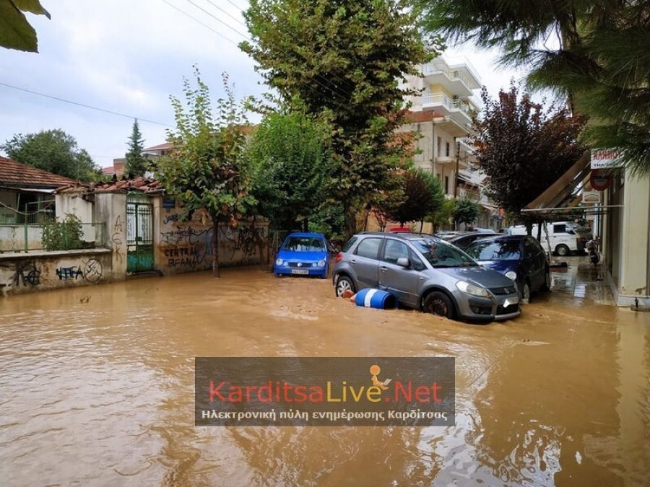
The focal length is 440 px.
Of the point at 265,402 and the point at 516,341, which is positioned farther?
the point at 516,341

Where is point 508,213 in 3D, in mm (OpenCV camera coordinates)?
(7423, -1196, 17922)

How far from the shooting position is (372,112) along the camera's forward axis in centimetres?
1652

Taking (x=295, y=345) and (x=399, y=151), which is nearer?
(x=295, y=345)

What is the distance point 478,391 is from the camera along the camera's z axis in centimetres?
480

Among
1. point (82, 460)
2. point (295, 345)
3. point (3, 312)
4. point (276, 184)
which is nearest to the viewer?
point (82, 460)

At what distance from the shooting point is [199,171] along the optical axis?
12.8 meters

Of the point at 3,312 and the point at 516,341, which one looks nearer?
the point at 516,341

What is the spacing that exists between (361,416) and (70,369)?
369cm

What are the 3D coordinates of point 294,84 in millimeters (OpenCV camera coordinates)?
(-1139, -5896, 16469)

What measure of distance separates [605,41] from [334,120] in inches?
564

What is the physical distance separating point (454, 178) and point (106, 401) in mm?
37270

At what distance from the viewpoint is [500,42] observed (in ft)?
10.6

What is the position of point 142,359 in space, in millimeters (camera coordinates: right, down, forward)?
(-2377, 1516, 5785)

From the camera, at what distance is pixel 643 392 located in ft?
15.8

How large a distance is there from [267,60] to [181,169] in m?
6.62

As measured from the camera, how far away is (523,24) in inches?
123

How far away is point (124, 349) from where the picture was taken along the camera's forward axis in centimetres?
629

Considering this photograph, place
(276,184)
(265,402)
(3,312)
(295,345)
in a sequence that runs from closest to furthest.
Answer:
(265,402), (295,345), (3,312), (276,184)

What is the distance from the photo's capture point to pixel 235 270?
16359 millimetres

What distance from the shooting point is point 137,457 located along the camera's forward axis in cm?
335

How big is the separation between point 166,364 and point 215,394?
1.29m

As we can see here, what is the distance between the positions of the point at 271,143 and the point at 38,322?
8949mm
